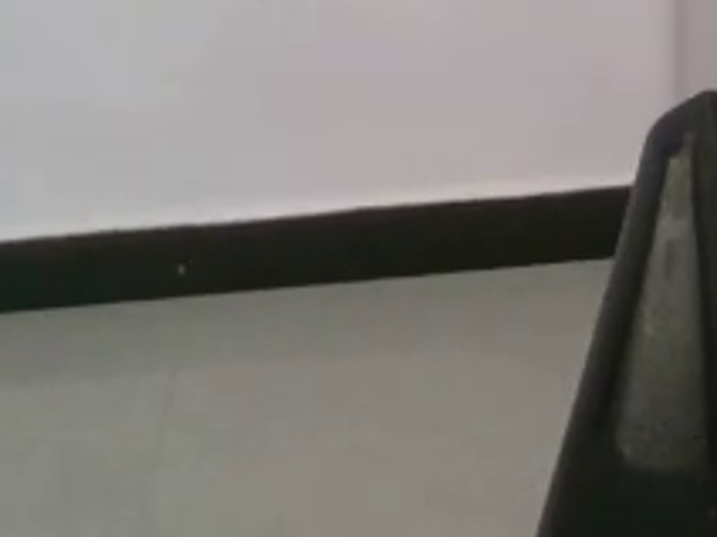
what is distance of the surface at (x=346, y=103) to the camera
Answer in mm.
724 mm
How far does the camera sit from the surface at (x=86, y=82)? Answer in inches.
28.6 in
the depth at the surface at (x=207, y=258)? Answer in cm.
80.0 cm
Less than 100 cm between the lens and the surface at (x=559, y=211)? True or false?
true
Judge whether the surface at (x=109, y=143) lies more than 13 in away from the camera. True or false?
true
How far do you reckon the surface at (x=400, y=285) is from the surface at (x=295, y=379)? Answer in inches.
3.8 in
